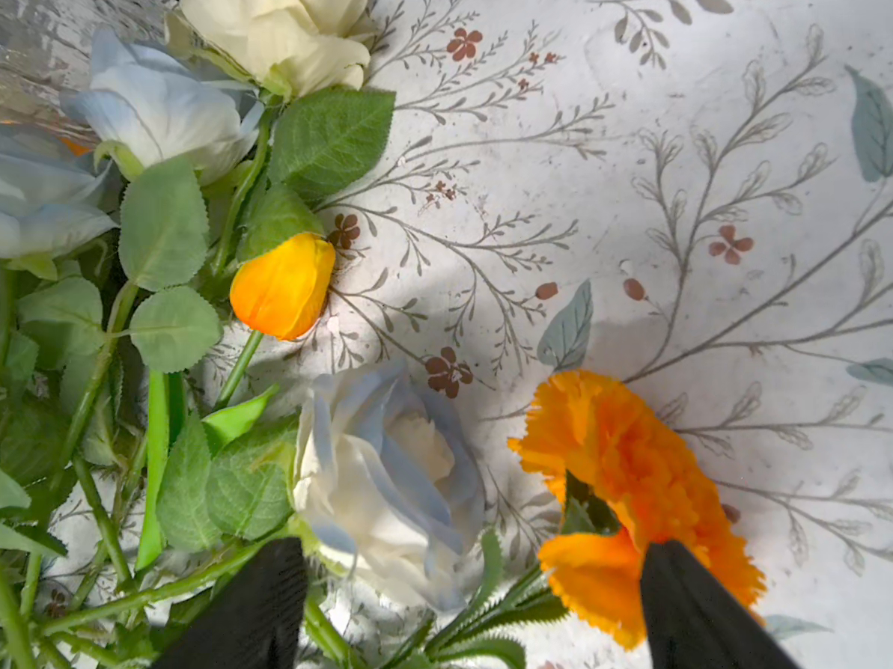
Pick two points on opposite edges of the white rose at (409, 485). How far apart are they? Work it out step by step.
Physical size: about 6.5 cm
Endpoints: (297, 478), (483, 490)
Apparent size = sqrt((483 - 297)^2 + (490 - 478)^2) = 186 px
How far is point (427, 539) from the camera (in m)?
0.15
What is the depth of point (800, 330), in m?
0.16
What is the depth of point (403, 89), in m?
0.22
